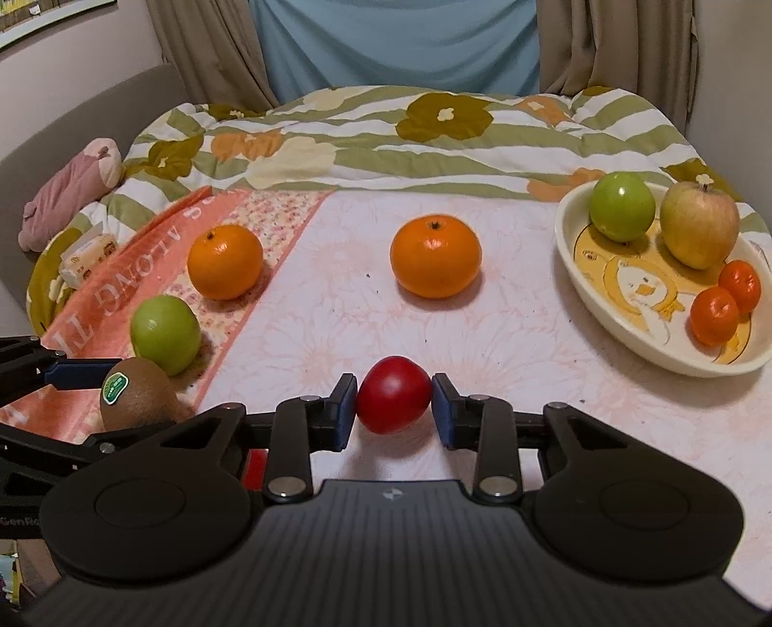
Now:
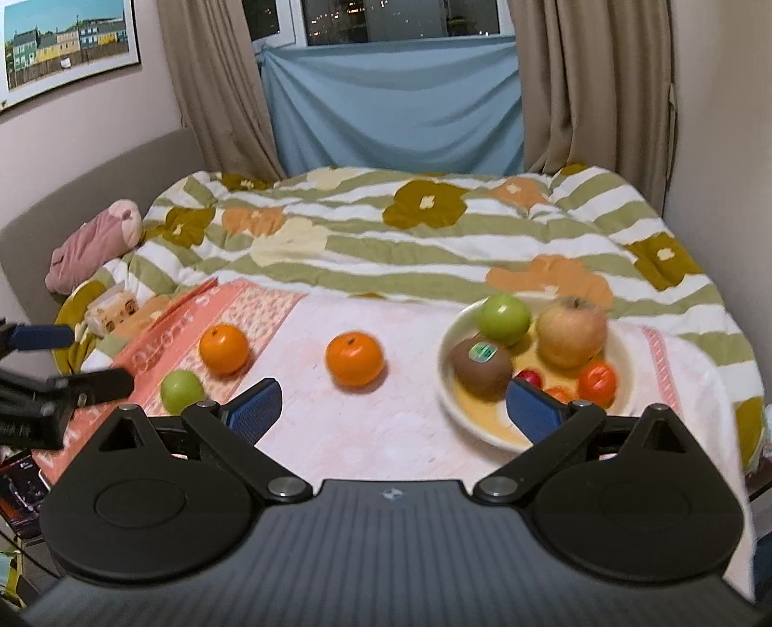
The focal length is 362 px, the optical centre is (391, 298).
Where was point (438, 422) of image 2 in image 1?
[577, 343]
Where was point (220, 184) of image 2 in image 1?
[207, 114]
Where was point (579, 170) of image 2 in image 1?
[603, 91]
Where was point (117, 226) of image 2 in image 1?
[94, 166]
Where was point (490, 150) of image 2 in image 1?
[502, 71]
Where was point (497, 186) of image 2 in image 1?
[517, 103]
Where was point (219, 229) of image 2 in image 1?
[209, 156]
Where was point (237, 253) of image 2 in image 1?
[230, 179]
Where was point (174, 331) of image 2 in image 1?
[155, 254]
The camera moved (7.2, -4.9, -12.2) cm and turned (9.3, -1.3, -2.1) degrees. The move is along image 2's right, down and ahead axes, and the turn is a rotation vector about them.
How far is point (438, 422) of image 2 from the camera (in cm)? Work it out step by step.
Same point in image 1: (577, 343)
Lens distortion: too large to triangulate
Estimated depth ≈ 30.7 cm
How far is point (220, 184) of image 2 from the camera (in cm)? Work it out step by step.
Same point in image 1: (207, 114)
Lens distortion: too large to triangulate
Estimated depth ≈ 133.3 cm
